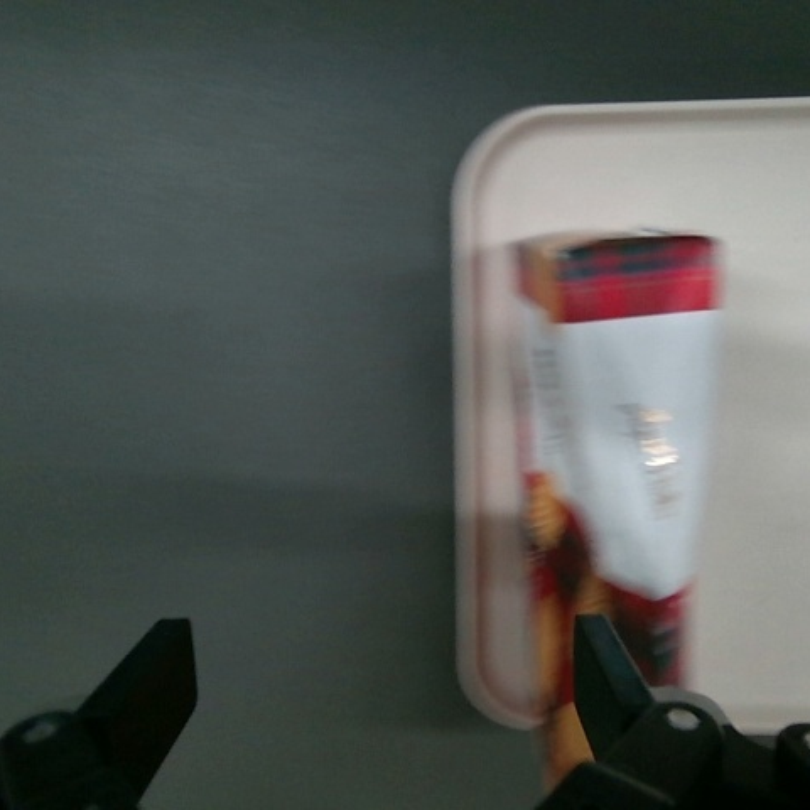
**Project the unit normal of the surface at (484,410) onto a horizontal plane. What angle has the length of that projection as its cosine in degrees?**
87 degrees

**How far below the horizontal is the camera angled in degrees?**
75 degrees

